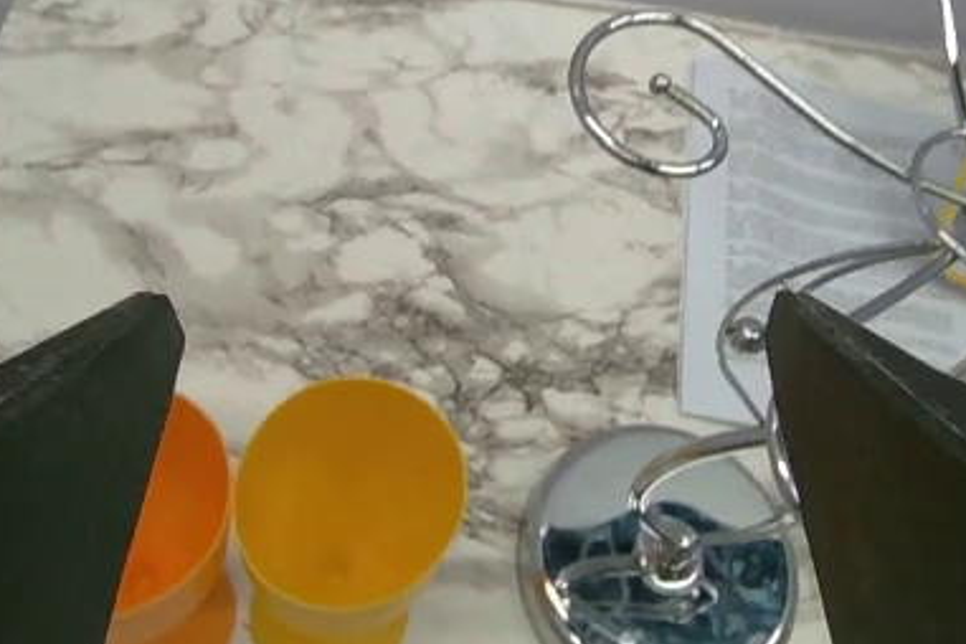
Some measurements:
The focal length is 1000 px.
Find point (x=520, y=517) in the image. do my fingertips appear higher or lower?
higher
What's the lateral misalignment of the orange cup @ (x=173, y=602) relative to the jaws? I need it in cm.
11.3 centimetres left
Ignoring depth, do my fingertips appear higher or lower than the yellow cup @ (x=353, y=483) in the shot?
higher
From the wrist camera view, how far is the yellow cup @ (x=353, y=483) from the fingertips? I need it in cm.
28.6 centimetres
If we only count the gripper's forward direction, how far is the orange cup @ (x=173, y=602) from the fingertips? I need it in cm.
2.9 centimetres
